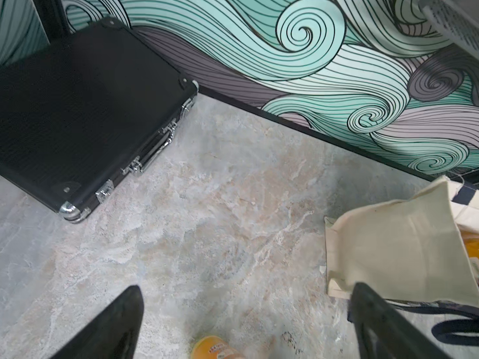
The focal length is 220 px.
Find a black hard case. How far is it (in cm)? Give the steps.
Location: (71, 117)
Opposite edges: (6, 177), (128, 28)
Span in pixels = √((128 - 6)² + (177 - 28)²) = 193 px
Physical span ≈ 29.8 cm
Distance from the camera = focal length × physical span / span in pixels = 220 × 29.8 / 193 = 34.0 cm
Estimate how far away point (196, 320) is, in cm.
33.8
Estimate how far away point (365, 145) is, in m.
0.683
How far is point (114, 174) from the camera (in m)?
0.322
